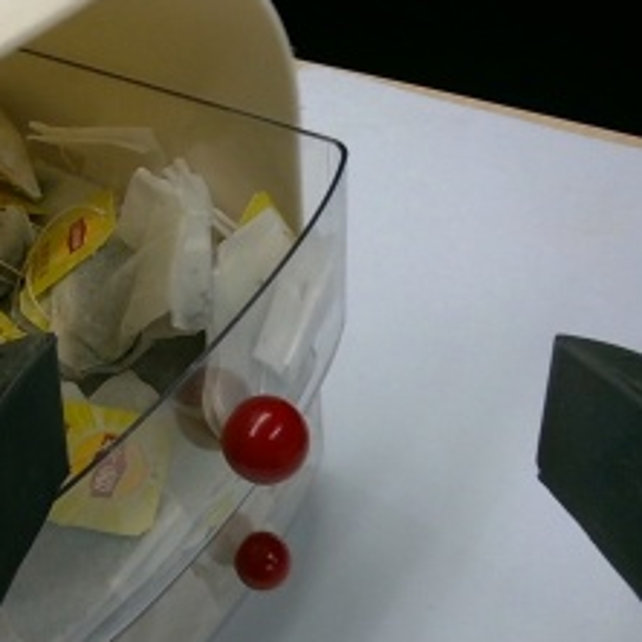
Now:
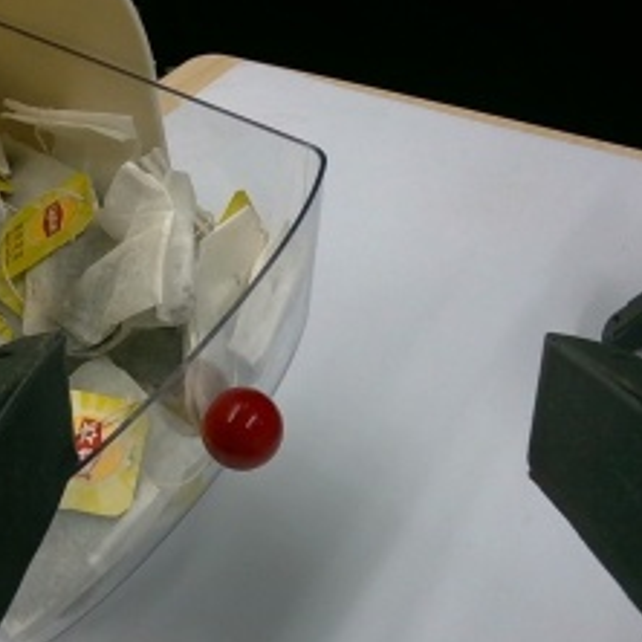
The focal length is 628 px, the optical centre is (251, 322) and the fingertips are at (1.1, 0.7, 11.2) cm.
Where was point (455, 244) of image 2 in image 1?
[553, 270]
